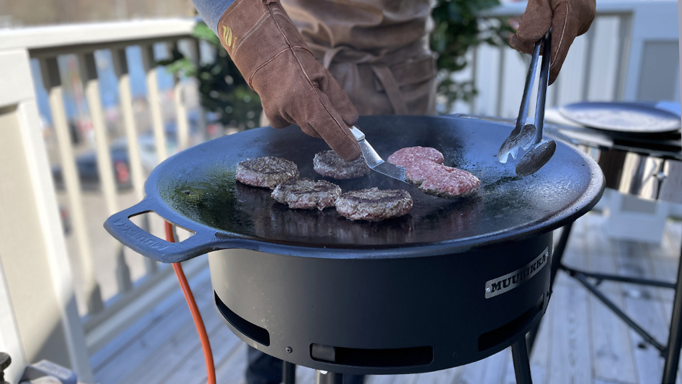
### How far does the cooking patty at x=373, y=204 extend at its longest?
0.093 m

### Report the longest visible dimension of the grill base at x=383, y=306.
0.399 m

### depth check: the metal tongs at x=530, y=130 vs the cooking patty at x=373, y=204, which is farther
The metal tongs

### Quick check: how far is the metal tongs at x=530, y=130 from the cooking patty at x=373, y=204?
0.283 m

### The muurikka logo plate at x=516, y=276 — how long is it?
0.093 m

